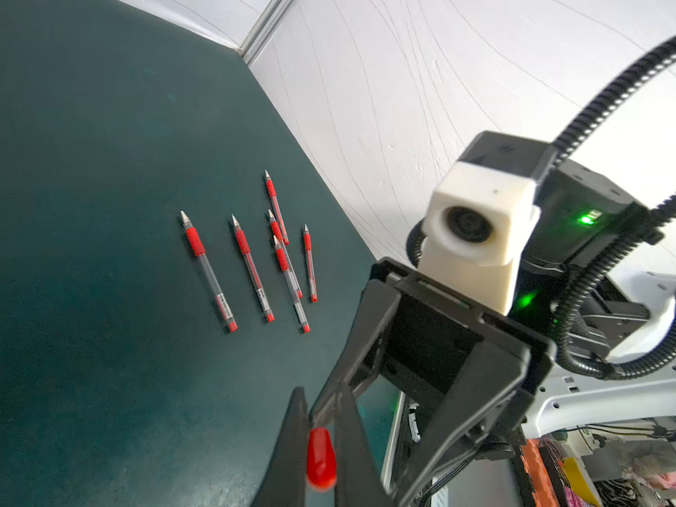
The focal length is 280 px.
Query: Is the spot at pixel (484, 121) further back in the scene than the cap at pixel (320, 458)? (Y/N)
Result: Y
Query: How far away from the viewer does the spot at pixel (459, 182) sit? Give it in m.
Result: 0.116
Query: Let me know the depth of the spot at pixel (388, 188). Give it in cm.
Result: 66.2
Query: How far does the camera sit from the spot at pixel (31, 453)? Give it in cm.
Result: 14.7
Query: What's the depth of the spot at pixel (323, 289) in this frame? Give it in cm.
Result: 44.4
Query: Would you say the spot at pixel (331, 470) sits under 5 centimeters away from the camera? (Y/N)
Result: N
